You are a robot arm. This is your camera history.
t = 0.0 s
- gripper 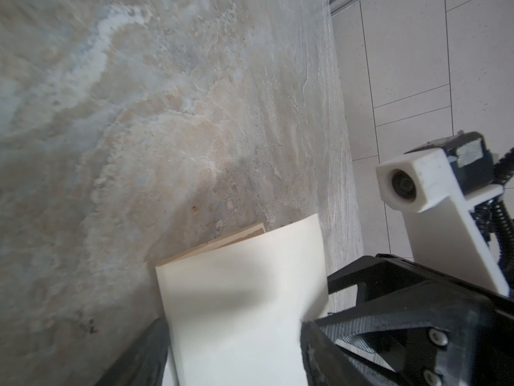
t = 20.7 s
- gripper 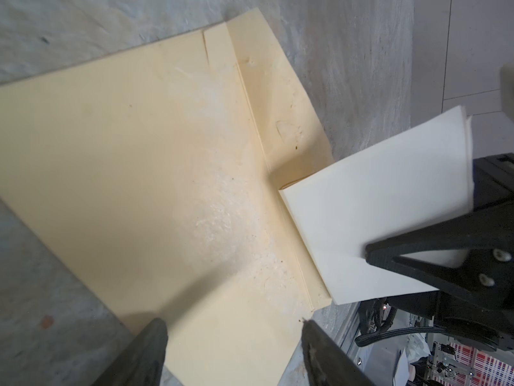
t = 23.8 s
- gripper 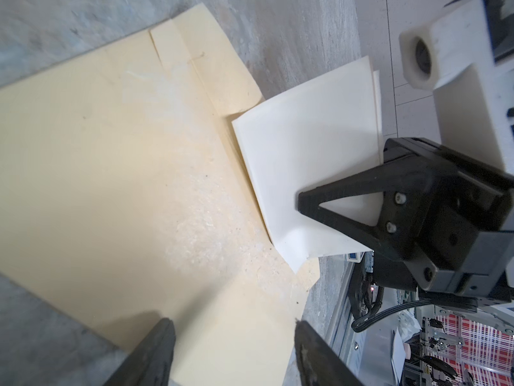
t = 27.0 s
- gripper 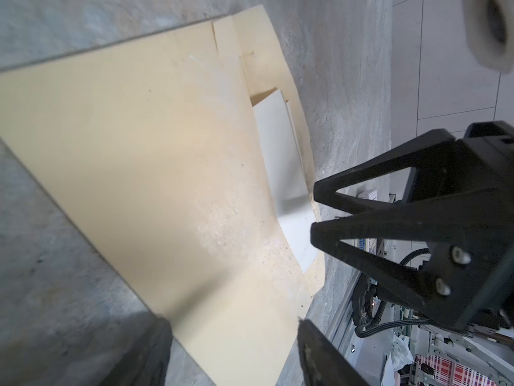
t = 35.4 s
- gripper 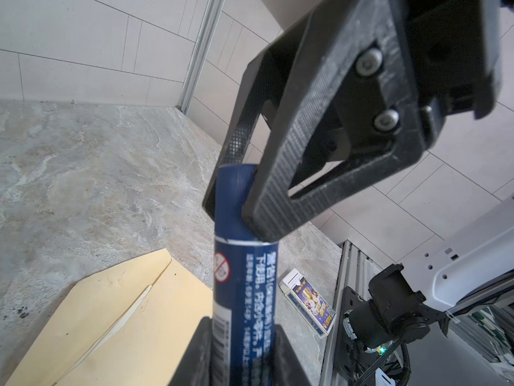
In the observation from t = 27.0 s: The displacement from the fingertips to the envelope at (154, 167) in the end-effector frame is 1.3 inches to the left, 2.4 inches up and 1.0 inches forward.
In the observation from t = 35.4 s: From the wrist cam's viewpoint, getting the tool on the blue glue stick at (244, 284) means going up.
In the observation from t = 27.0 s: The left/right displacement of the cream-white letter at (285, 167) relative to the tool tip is 1.5 inches to the right.
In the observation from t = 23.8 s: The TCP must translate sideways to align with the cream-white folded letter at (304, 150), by 2.0 inches to the right.
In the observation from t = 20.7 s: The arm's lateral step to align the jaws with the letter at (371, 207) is 3.5 inches to the right.
